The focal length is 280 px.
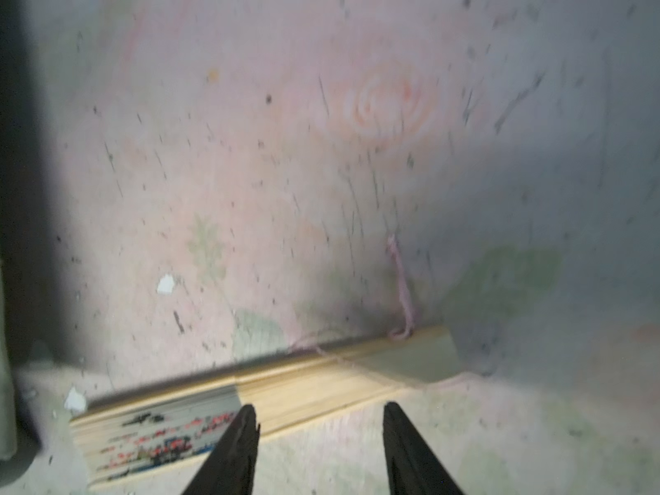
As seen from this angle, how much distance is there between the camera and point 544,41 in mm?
124

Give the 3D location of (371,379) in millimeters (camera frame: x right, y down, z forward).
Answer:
(20, 60, 135)

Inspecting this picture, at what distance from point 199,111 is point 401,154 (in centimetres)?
10.6

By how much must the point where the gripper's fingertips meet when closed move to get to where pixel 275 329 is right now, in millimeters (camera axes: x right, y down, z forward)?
(-23, -13, 48)

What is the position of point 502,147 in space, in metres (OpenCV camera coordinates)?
(0.074, -0.040, 0.127)

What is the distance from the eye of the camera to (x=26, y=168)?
0.16 metres

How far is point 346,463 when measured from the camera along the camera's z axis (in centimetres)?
13.8

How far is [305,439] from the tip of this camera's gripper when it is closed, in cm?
6.1

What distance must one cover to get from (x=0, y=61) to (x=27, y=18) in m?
0.03

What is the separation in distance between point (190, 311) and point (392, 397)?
11.3cm

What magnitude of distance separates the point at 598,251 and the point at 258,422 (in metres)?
0.17

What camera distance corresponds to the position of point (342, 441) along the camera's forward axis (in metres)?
0.14

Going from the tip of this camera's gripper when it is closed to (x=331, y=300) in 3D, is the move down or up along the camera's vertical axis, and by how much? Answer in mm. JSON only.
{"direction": "up", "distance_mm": 28}

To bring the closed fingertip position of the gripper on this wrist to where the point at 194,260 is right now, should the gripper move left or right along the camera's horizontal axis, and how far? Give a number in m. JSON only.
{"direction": "left", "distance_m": 0.068}

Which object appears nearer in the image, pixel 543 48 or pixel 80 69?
pixel 543 48

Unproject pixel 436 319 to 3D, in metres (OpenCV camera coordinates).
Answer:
(0.048, 0.031, 0.131)

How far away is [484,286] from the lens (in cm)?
12.9

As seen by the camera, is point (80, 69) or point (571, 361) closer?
point (571, 361)

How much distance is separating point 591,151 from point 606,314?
0.06 meters

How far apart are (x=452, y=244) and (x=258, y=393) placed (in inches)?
4.61

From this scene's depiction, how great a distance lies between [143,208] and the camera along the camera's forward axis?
14.9 centimetres

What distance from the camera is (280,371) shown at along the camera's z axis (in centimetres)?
13.8

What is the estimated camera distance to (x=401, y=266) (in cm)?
13.3

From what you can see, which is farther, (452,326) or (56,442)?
(56,442)

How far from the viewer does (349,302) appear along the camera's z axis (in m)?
0.14
